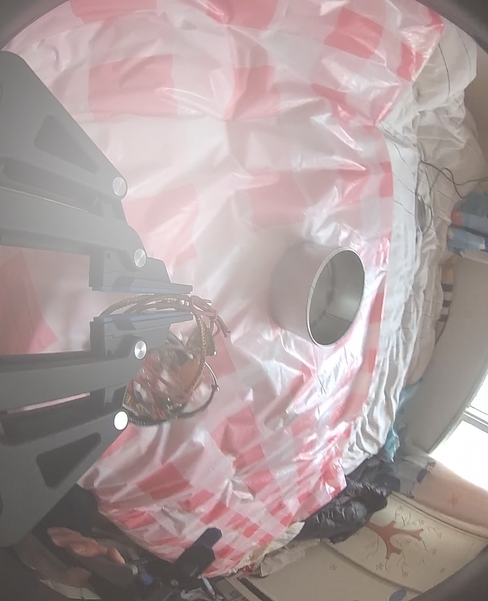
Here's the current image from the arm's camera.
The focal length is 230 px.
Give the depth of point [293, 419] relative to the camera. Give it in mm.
281 millimetres
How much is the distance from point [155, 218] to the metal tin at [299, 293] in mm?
124 millimetres
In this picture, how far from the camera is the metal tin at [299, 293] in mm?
187 millimetres
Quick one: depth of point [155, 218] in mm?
120 millimetres
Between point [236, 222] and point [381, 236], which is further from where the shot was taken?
point [381, 236]
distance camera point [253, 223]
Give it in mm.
181 millimetres
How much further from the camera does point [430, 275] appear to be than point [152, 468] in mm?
449 millimetres
